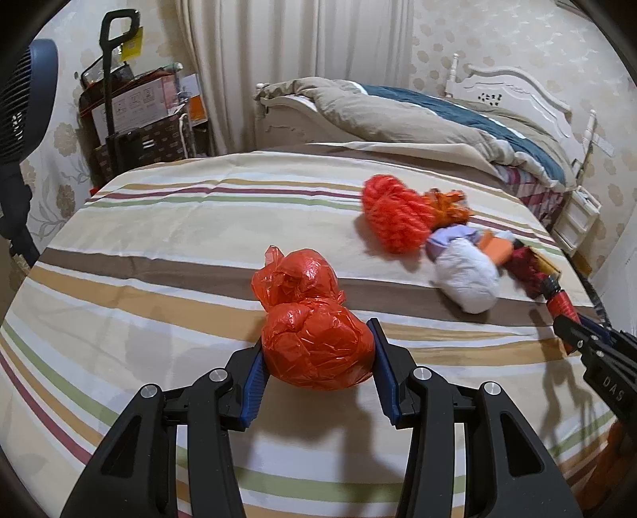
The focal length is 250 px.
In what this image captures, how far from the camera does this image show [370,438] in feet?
0.337

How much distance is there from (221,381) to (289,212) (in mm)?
187

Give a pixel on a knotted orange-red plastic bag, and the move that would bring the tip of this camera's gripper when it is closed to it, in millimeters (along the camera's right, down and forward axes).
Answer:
(315, 342), offset (-1, -7, -41)

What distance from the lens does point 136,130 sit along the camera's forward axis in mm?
481

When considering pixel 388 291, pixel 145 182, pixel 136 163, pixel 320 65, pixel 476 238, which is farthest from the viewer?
pixel 320 65

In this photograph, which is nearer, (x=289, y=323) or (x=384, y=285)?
(x=289, y=323)

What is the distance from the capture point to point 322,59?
135.2 cm

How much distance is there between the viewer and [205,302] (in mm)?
158

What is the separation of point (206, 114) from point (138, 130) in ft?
3.241

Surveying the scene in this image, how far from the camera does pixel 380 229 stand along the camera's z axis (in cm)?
19.3

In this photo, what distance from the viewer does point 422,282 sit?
17.8 cm

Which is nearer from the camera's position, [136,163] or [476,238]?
[476,238]

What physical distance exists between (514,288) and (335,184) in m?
0.228

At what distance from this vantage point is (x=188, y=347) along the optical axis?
0.436ft

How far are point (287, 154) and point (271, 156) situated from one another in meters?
0.024

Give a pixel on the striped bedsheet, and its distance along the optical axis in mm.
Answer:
[159,222], 220 mm

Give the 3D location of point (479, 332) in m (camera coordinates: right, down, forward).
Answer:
(0.117, 0.047, 0.147)

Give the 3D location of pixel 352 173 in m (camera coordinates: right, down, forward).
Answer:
(0.043, -0.124, 0.303)

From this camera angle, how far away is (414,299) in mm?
167
